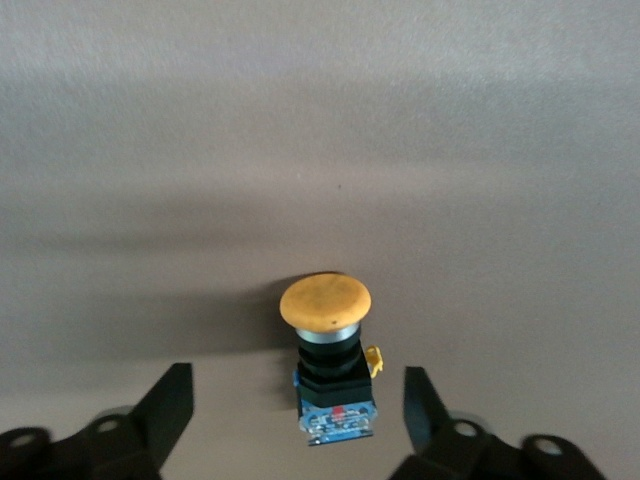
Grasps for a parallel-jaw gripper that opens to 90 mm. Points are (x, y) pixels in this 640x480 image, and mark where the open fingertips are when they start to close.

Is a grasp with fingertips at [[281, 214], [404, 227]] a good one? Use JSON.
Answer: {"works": false, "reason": "misses"}

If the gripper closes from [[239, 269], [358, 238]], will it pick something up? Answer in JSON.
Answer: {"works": false, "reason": "misses"}

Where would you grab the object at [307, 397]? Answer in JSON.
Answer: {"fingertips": [[267, 356], [382, 341]]}

